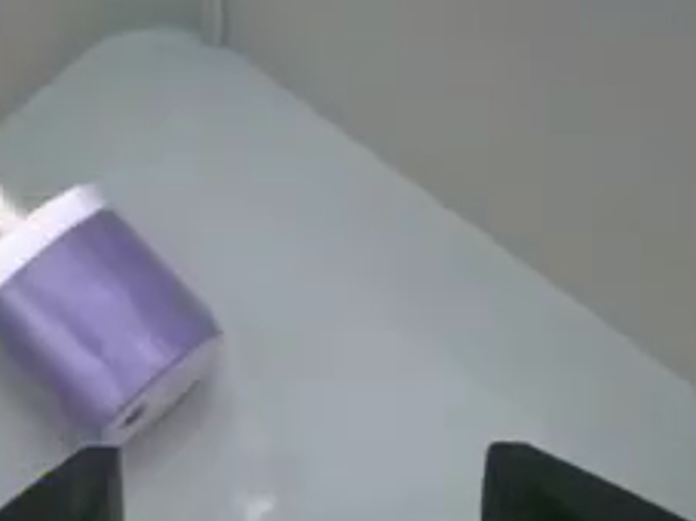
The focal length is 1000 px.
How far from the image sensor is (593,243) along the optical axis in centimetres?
19.5

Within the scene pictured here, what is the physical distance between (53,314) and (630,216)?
10.2 centimetres

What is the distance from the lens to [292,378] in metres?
0.19

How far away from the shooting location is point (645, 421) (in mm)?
195

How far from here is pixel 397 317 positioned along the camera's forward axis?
19.7cm

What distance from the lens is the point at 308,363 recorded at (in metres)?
0.19

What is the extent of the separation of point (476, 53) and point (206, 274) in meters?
0.06

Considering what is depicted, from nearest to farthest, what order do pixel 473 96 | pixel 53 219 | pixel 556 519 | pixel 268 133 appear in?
pixel 556 519
pixel 53 219
pixel 473 96
pixel 268 133

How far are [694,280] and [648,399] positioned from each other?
0.084 feet

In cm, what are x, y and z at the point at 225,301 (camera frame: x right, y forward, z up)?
(-2.4, 19.2, -0.8)

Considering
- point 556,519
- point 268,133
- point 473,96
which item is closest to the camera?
point 556,519

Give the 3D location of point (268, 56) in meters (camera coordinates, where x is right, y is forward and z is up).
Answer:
(-0.017, 0.212, 0.043)

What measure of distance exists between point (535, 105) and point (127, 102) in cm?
8.3

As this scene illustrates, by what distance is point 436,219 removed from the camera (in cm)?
20.8

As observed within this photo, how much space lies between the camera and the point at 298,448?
18.2 cm

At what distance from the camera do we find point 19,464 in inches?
6.76

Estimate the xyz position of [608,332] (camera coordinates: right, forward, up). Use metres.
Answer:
(0.050, 0.203, -0.014)

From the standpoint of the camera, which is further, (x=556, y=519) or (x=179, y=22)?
(x=179, y=22)

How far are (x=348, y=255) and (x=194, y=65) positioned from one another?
2.12 inches

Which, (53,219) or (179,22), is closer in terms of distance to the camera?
(53,219)

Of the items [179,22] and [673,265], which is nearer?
[673,265]

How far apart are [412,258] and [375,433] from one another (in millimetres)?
37

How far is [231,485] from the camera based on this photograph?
0.579 feet
